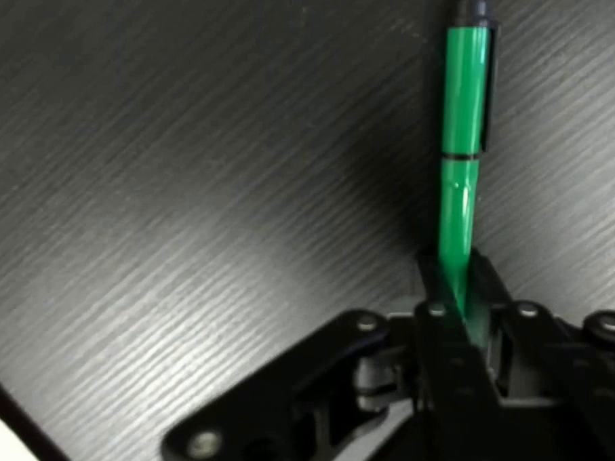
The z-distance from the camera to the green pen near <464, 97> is 0.14 meters.
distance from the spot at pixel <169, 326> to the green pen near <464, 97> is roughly 0.12 meters
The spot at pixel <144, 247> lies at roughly 0.17 meters from the camera.
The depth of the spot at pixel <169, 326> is 0.18 meters.
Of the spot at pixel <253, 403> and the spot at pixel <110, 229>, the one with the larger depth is the spot at pixel <110, 229>.
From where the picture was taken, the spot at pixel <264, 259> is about 0.17 meters away.
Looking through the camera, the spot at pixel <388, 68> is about 0.15 meters away.
